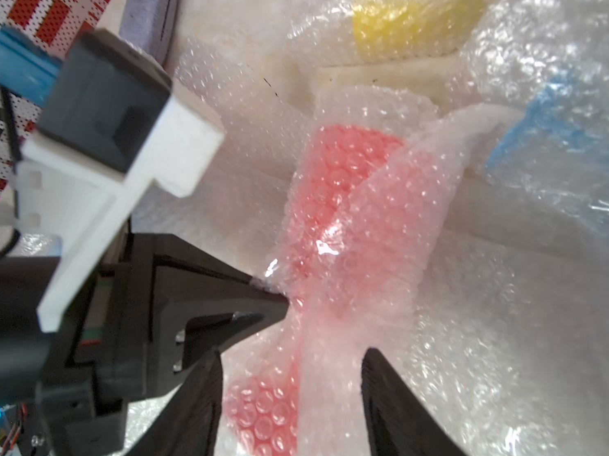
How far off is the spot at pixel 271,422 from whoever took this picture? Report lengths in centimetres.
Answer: 15.8 centimetres
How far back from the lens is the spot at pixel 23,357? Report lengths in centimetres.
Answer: 10.0 centimetres
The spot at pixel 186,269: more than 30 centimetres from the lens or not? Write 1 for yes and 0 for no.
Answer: 0
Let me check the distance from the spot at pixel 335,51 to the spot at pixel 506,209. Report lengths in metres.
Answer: 0.163 metres
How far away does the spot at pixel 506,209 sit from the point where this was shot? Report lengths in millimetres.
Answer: 197 millimetres
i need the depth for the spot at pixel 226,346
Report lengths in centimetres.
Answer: 15.8 centimetres
